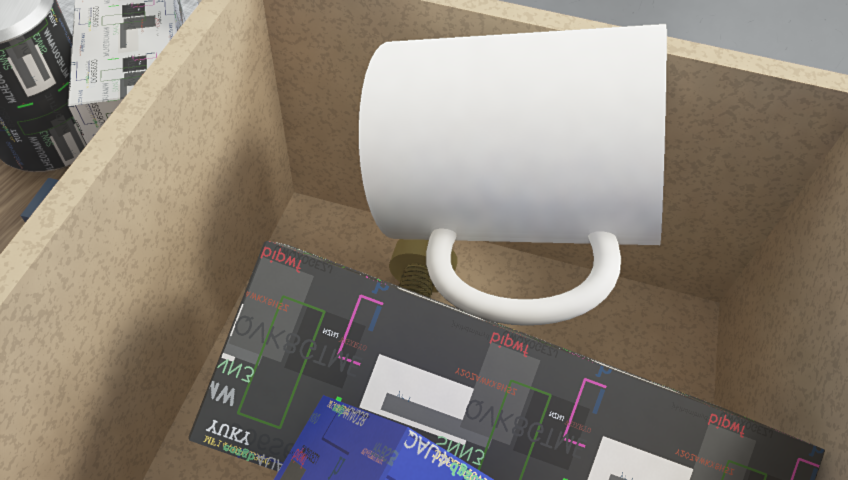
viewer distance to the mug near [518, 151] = 0.261 meters
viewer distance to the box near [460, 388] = 0.246 meters
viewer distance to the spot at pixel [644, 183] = 0.252 meters
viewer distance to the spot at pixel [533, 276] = 0.441 meters
